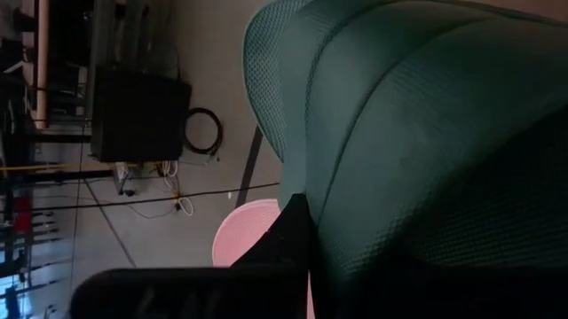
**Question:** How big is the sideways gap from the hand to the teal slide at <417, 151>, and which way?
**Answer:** Right: 0.7 inches.

